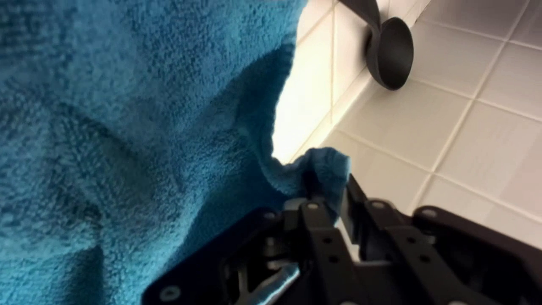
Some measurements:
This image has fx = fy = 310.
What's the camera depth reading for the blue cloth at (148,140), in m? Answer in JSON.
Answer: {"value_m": 0.127}
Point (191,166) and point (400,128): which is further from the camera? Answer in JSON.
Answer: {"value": "point (400,128)"}
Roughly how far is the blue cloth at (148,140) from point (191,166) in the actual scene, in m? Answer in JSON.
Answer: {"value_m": 0.027}
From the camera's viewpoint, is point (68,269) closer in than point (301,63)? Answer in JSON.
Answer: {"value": true}
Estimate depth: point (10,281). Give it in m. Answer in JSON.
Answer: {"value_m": 0.116}
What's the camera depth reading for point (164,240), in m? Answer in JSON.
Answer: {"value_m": 0.144}
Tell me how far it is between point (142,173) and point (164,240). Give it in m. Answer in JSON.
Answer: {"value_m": 0.035}
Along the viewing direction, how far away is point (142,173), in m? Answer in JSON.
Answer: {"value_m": 0.130}
